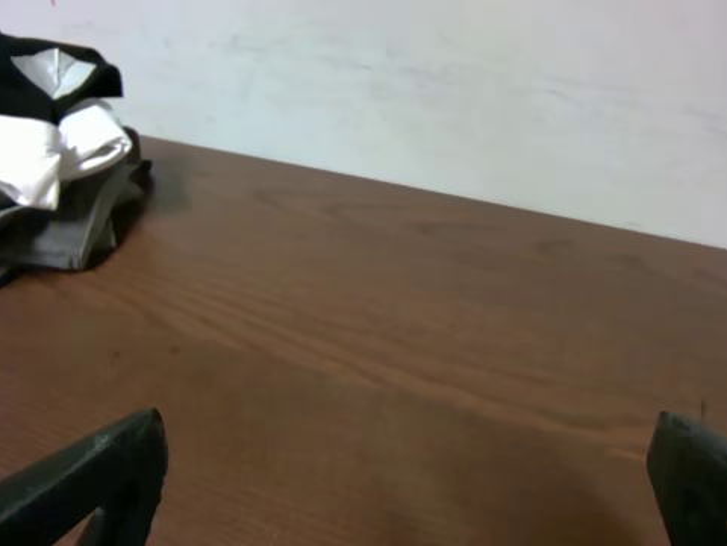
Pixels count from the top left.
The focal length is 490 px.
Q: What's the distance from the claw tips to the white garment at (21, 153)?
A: Approximately 432 mm
